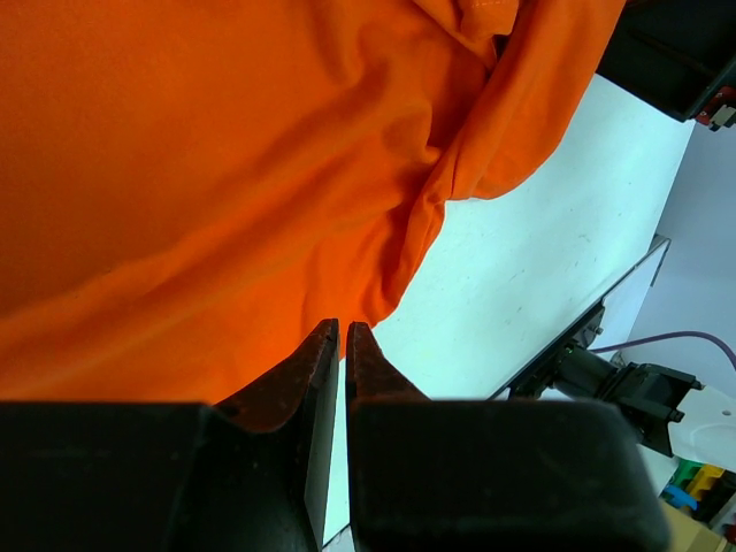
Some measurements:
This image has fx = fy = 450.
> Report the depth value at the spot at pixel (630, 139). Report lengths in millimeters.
420 mm
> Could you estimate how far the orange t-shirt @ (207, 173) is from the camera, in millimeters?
165 mm
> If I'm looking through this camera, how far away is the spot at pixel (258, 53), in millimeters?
159 mm
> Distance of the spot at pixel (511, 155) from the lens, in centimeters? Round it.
26 cm
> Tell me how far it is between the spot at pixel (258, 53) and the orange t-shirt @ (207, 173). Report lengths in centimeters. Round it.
5 cm
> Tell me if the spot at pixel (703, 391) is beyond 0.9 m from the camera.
No
